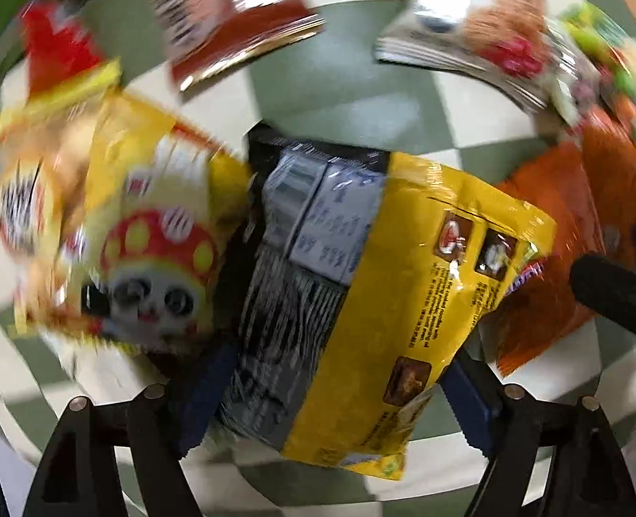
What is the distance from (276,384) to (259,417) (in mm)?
20

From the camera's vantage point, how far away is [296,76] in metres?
0.124

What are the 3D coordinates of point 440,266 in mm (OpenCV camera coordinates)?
(38, 3, 86)

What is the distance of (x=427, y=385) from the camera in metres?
0.091

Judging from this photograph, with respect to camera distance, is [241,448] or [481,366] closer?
[481,366]

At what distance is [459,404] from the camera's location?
8.1 cm

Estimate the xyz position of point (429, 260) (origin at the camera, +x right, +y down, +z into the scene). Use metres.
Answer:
(0.034, 0.001, 0.086)

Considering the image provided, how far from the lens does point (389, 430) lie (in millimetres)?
97

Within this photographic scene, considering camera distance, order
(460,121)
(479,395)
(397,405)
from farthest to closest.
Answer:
(460,121) > (397,405) > (479,395)

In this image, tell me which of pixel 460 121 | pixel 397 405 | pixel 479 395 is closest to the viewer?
pixel 479 395

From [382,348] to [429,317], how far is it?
0.060ft

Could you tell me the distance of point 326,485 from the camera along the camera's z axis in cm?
14.2

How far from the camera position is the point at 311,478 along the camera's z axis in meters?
0.142

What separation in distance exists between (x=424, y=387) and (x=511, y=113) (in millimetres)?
137

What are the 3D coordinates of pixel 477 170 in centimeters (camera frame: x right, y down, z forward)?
(7.5, -4.1, 12.1)

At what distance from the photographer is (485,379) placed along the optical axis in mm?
77

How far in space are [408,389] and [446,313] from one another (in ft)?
0.098

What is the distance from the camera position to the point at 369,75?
0.396 feet

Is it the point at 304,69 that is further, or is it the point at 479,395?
the point at 304,69

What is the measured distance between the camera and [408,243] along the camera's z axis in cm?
8.7

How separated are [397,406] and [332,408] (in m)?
0.024

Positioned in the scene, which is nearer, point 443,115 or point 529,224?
point 529,224

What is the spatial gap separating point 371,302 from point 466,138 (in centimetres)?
9.3
